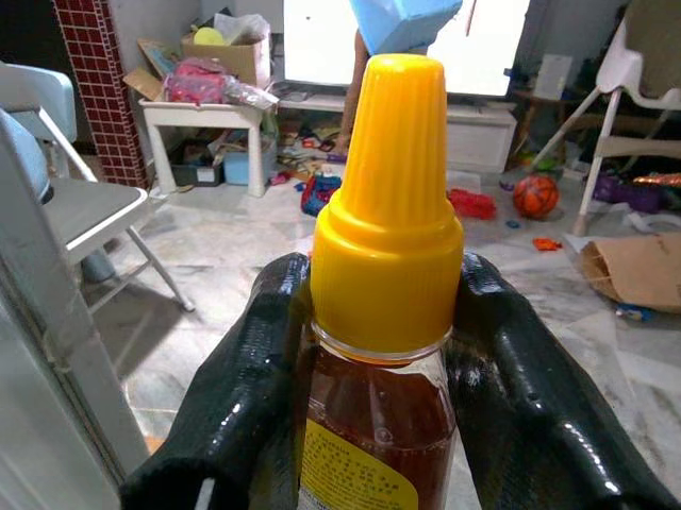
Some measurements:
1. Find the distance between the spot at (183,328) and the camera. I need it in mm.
About 1155 millimeters.
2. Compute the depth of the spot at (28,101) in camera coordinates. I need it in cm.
About 99.0 centimeters.
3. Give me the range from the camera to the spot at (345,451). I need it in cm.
About 8.2 centimeters.
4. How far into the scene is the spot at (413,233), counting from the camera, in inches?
About 2.6 inches.
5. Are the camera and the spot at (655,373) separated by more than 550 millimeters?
Yes.
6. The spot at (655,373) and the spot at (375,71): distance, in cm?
About 135.7 centimeters.
